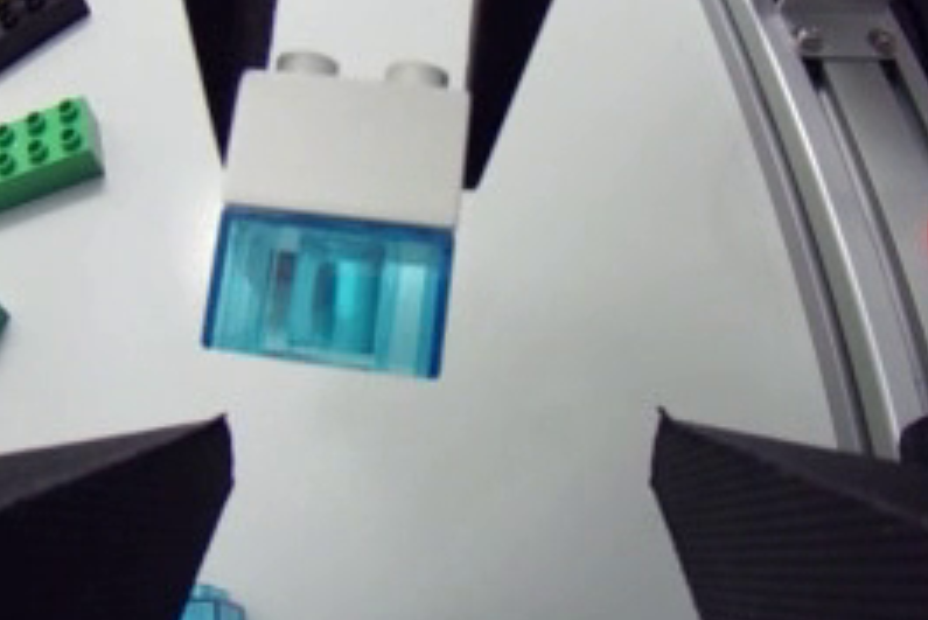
- What is the length of the translucent blue plastic duplo brick at pixel (327, 288) at its widest or tallest, whichever is longer? (in centimetres) Leave out the unit.
= 3.1
- open gripper how much for the translucent blue plastic duplo brick at pixel (327, 288)? (in centimetres) Leave out the unit.
= 1.9
